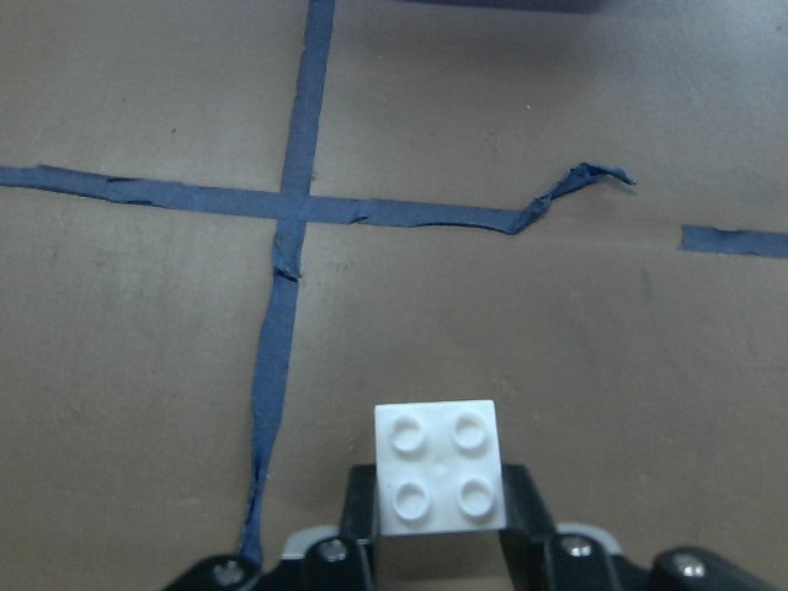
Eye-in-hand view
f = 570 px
What gripper opening do I need for the block @ (436, 448), in millimeters? Roughly is fine. Reply in plain English.
Around 31 millimetres, I'd say.
